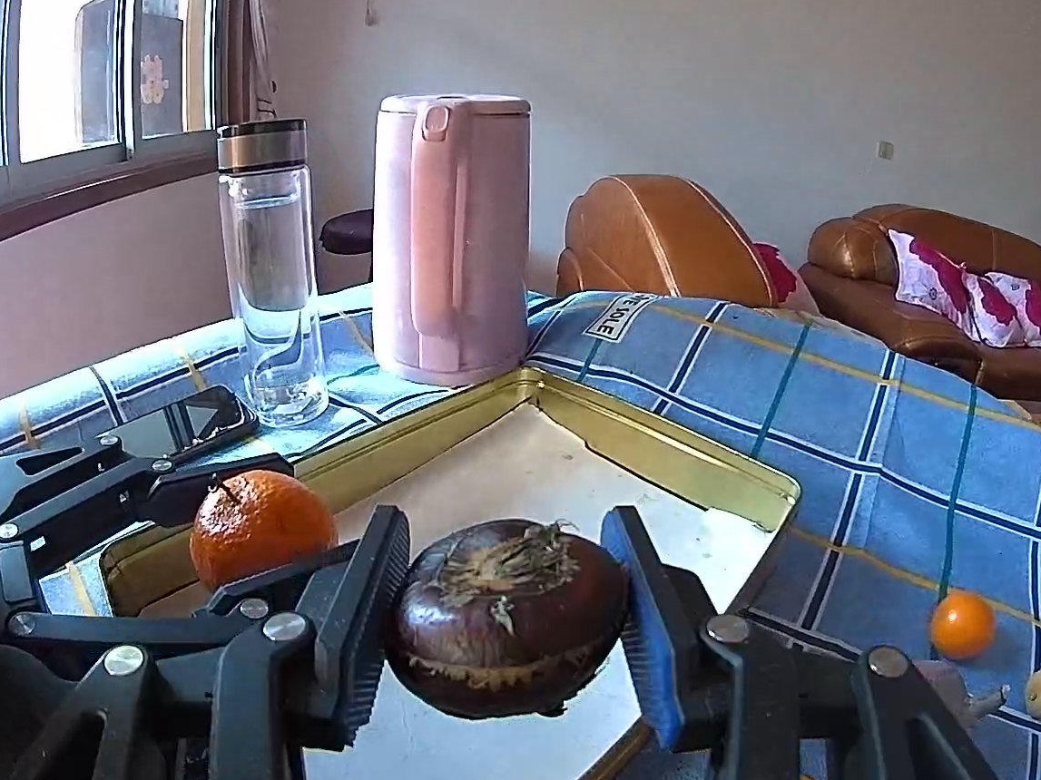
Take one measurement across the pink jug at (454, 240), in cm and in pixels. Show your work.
Actual size ≈ 12.3 cm
Edges: (373, 239), (527, 241)
Apparent size = √((527 - 373)² + (241 - 239)²) = 154 px
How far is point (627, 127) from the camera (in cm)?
223.2
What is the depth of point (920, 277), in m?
1.811
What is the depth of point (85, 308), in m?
1.140
